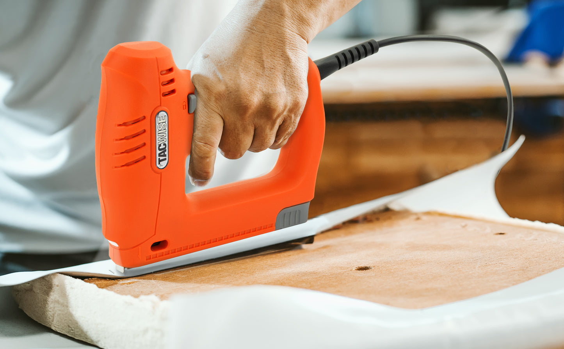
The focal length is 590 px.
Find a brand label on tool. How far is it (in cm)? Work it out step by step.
Location: (161, 139)
Edge pixels: (161, 168), (162, 110)
Apparent span = sqrt((162 - 161)^2 + (168 - 110)^2) = 58 px
True span: about 3.9 cm
Distance from the camera = focal length * true span / apparent span = 590 * 3.9 / 58 = 39.7 cm
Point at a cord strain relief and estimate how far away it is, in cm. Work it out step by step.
Location: (346, 57)
Edge pixels: (319, 70), (377, 43)
Apparent span = sqrt((377 - 319)^2 + (70 - 43)^2) = 64 px
True span: about 5.4 cm
Distance from the camera = focal length * true span / apparent span = 590 * 5.4 / 64 = 49.8 cm
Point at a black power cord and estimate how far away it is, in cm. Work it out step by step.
Location: (374, 47)
Edge pixels: (314, 62), (508, 82)
Apparent span = sqrt((508 - 314)^2 + (82 - 62)^2) = 195 px
True span: about 16.5 cm
Distance from the camera = focal length * true span / apparent span = 590 * 16.5 / 195 = 49.9 cm
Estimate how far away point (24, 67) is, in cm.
47.3
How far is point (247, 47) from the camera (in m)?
0.415
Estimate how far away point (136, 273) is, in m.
0.423
